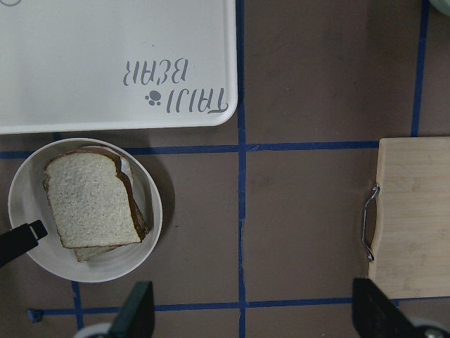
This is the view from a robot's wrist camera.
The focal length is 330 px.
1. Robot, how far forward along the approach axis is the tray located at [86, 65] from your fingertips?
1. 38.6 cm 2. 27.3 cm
2
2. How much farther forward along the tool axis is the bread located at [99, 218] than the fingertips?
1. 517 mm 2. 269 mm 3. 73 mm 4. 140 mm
2
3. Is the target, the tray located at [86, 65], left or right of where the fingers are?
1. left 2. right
1
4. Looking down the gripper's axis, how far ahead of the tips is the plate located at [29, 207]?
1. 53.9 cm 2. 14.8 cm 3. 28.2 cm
3
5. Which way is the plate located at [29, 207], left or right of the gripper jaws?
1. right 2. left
2
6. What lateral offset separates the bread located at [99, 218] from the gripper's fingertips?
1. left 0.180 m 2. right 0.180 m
1
